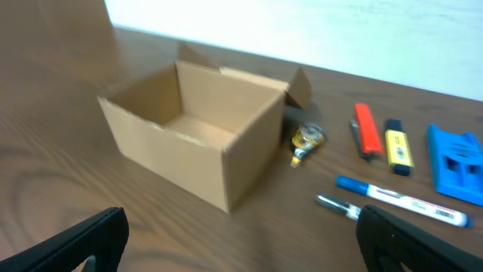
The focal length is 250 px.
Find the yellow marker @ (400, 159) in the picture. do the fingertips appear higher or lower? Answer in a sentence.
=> The fingertips are lower in the picture.
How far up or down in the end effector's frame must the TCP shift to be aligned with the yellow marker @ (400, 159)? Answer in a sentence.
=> You'd move 10 centimeters down.
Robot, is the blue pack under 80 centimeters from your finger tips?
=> yep
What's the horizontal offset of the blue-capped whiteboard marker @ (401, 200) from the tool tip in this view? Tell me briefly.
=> Something like 19 centimeters to the right.
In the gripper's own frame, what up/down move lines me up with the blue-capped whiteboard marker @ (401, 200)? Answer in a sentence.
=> You'd move 11 centimeters down.
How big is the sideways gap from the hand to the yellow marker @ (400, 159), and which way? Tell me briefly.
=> 22 centimeters to the right.
